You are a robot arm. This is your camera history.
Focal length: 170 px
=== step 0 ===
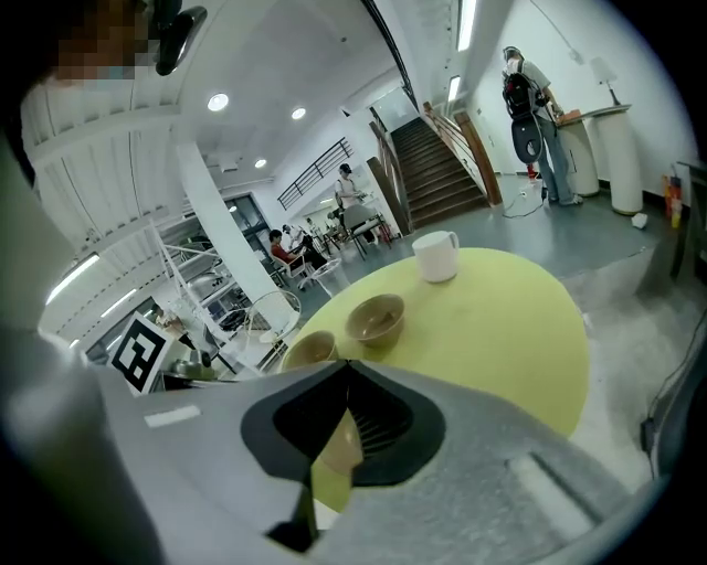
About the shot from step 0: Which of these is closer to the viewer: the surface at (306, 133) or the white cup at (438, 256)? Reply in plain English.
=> The white cup at (438, 256) is the nearer one.
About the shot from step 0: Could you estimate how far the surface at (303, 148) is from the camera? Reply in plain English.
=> It's roughly 5.87m from the lens.
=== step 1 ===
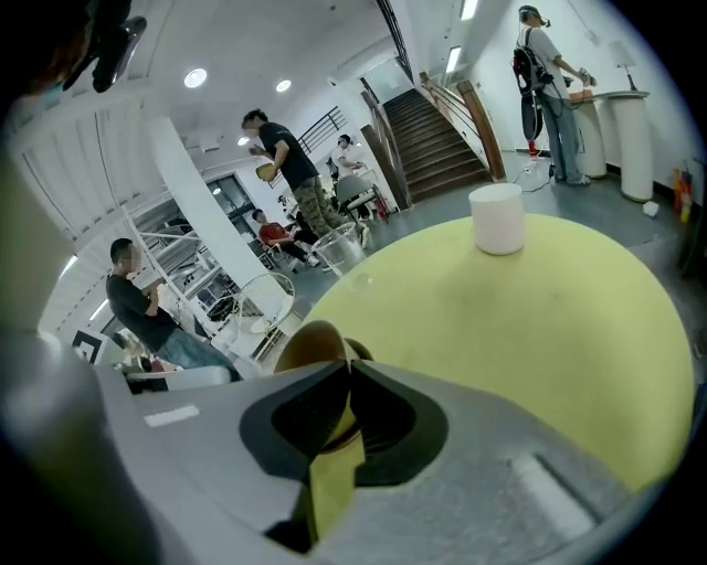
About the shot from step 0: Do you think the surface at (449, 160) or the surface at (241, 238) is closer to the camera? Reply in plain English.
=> The surface at (241, 238) is closest.
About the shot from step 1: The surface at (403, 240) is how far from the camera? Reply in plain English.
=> Roughly 0.42m from the viewpoint.
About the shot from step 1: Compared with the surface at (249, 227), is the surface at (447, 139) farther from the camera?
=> No.
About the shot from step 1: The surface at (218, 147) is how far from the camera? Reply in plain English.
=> Depth: 4.22m.
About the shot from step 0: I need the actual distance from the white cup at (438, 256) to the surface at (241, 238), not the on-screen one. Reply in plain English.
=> approx 1.74m
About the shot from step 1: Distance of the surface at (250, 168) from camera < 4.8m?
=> No.
